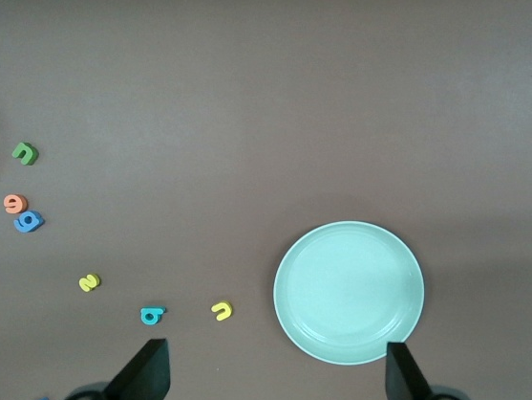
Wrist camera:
Right now, the blue plate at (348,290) is 35.3 cm from the gripper tips.
